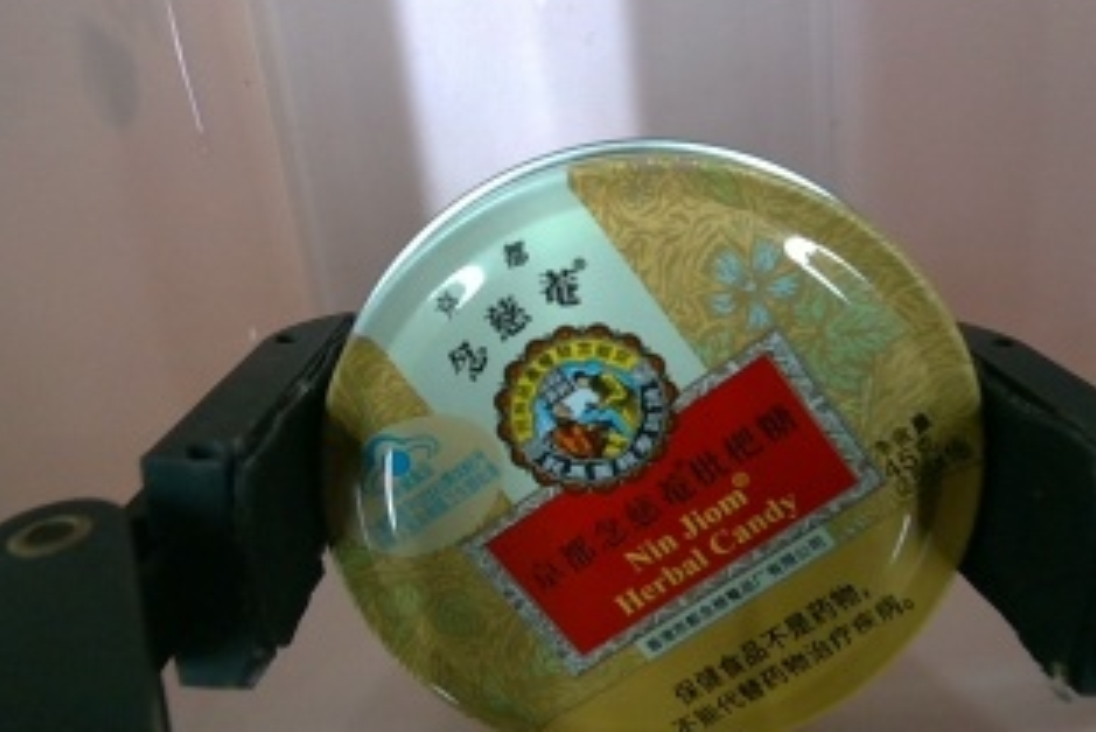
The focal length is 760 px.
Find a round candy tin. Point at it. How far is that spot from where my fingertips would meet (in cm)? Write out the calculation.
Where the fingertips would meet: at (622, 355), depth ≈ 11.2 cm
Round candy tin: at (656, 432), depth ≈ 7.3 cm
Forward = object depth - fingertip depth = 7.3 - 11.2 = -3.9 cm
Right of the fingertips ≈ 0.0 cm
Down from the fingertips ≈ 0.5 cm
Straight-line distance = √(forward² + right² + down²) = √((-3.9)² + 0.0² + 0.5²) = 3.9 cm
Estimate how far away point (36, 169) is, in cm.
19.7
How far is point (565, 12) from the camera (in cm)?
18.8
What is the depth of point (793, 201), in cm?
6.8
